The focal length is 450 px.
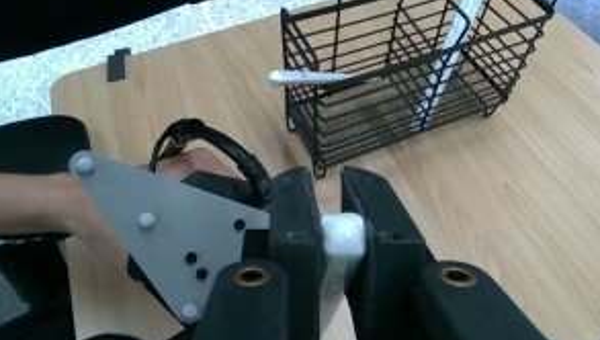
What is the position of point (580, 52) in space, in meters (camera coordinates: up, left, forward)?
(0.133, -0.318, 0.516)

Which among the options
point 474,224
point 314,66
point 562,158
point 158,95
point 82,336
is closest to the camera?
point 314,66

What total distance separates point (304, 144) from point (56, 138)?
24.2cm

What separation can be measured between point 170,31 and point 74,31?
1.105 feet

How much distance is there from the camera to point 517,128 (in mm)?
452

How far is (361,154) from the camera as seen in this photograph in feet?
1.427

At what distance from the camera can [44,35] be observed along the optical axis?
4.319 feet

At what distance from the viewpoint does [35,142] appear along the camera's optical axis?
1.379 feet

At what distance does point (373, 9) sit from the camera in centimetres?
57.6

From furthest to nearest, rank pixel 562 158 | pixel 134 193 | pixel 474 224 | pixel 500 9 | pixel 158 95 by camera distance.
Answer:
pixel 500 9, pixel 158 95, pixel 562 158, pixel 474 224, pixel 134 193

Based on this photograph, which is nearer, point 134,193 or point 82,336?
point 134,193

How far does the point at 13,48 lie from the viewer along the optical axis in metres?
1.310

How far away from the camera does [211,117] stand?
47.0cm

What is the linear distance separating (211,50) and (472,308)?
1.694 feet

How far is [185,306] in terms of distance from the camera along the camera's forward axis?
0.168 metres

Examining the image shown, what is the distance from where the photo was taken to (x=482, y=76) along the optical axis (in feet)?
1.599

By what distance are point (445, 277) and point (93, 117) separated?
1.574 feet

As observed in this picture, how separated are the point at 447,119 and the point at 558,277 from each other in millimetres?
177

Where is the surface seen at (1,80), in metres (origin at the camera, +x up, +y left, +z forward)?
(0.305, 1.024, 1.483)

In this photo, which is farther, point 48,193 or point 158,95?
point 158,95

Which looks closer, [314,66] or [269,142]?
[314,66]

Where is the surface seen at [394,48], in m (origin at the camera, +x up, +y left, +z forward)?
(0.142, -0.110, 0.527)

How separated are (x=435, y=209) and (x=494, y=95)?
0.523ft
